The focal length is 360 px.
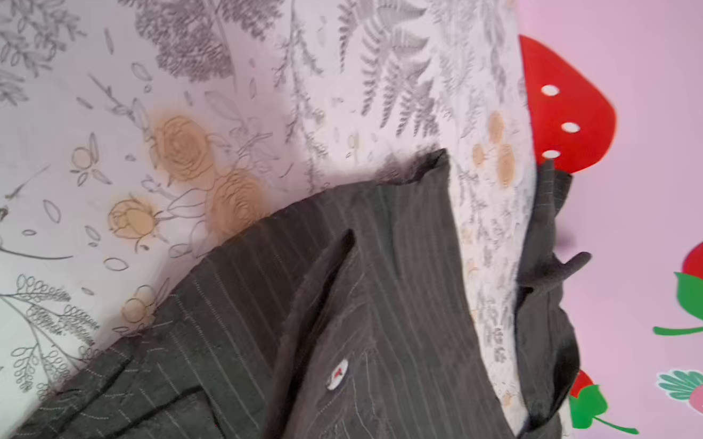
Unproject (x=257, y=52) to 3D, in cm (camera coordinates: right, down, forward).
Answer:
(-5.1, -8.0, 19.4)

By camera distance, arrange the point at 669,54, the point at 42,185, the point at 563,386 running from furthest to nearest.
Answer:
1. the point at 563,386
2. the point at 669,54
3. the point at 42,185

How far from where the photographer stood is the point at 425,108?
0.305 meters

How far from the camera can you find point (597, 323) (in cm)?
55.8

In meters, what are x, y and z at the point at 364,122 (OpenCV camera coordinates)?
(0.005, -0.058, 0.254)

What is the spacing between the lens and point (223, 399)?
0.560 ft

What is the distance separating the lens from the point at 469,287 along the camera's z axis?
36.4cm

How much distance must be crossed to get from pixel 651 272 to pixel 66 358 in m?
0.587

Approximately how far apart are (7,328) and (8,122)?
7.2 centimetres

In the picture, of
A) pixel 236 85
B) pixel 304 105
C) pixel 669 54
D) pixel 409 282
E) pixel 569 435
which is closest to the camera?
pixel 236 85

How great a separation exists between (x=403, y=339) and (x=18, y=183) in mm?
248

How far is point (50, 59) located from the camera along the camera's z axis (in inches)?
4.90

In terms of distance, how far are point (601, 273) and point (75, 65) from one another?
23.09 inches

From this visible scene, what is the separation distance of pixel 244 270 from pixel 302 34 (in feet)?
0.424

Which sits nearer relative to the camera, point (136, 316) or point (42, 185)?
point (42, 185)

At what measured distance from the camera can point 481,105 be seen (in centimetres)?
36.5

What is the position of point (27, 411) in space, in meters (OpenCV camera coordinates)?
(-0.127, 0.070, 0.110)

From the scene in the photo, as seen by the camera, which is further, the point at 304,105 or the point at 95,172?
the point at 304,105

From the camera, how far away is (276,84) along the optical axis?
0.202 metres

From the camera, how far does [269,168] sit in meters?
0.198

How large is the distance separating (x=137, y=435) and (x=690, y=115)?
514 millimetres

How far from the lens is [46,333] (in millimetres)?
116

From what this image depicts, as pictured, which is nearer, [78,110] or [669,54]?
[78,110]
